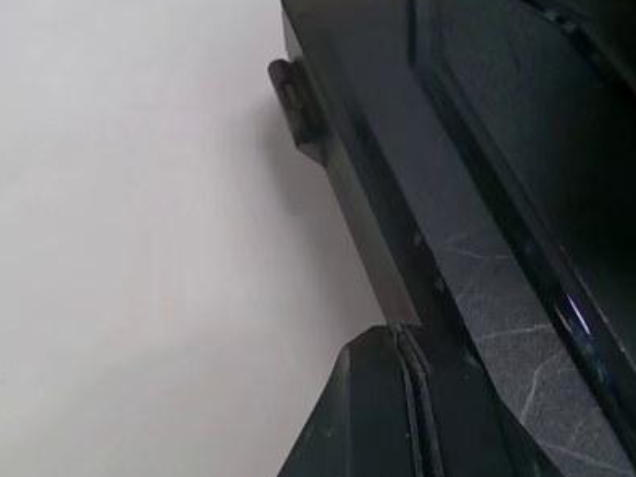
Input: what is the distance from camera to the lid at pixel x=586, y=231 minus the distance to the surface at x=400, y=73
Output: roughly -2.6 centimetres
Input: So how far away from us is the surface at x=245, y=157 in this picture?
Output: roughly 15.3 centimetres
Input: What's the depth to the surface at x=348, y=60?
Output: roughly 13.3 centimetres
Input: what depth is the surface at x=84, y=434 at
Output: roughly 11.7 centimetres
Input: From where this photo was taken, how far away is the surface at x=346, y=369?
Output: roughly 7.6 centimetres
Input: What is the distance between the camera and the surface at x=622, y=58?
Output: roughly 12.8 centimetres
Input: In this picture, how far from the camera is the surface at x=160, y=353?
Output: roughly 12.5 centimetres
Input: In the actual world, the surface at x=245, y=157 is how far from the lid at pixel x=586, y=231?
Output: roughly 8.1 centimetres
